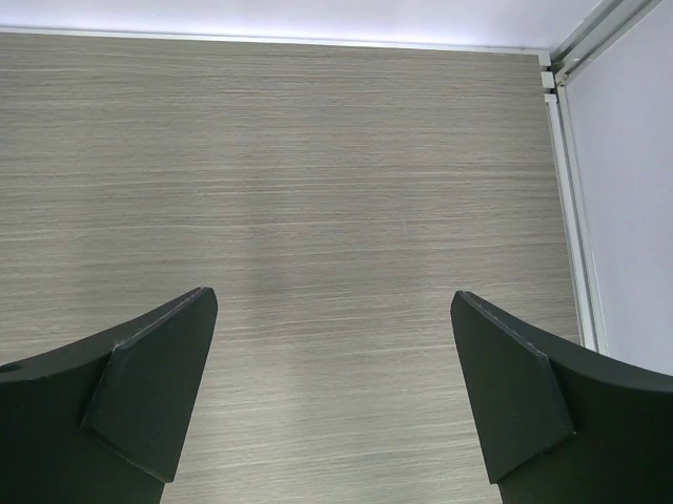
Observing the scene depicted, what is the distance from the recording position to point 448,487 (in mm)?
374

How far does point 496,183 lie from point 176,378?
40.3 cm

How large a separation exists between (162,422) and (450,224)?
36.2cm

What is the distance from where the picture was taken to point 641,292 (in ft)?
1.38

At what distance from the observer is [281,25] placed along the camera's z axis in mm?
441

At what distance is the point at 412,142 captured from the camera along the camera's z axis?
1.428 ft

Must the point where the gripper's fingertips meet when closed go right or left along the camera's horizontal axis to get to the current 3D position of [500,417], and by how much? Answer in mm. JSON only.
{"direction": "right", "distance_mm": 45}

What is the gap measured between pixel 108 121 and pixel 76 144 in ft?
0.12

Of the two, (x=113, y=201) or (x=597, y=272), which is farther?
(x=597, y=272)

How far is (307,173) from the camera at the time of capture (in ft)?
1.36

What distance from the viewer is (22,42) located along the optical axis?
402 mm

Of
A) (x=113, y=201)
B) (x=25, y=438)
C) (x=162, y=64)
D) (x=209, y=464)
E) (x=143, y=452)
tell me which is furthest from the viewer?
(x=162, y=64)

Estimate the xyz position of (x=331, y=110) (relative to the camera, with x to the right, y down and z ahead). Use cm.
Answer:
(-0.7, -14.7, 43.0)

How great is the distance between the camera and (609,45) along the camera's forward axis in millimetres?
450

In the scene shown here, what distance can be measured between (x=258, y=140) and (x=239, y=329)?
0.19m

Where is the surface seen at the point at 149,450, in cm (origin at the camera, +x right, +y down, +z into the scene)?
(-4.7, 4.9, 10.1)

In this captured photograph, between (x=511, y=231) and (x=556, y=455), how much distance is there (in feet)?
1.26

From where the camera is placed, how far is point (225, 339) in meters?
0.37

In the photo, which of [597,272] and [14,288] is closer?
[14,288]

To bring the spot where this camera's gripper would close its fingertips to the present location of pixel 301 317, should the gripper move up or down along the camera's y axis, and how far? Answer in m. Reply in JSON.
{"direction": "down", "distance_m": 0.044}

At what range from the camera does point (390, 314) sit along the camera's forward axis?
1.304 ft

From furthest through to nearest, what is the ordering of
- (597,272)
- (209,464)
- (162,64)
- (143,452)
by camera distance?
1. (597,272)
2. (162,64)
3. (209,464)
4. (143,452)

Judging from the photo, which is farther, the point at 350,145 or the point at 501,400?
the point at 350,145

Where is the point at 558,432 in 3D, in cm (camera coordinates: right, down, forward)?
(4.2, 3.4, 7.7)

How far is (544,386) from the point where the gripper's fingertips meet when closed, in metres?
0.08

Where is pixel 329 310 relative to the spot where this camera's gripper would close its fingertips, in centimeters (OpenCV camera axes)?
(-0.5, 3.8, 24.2)

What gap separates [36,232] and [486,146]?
1.484ft
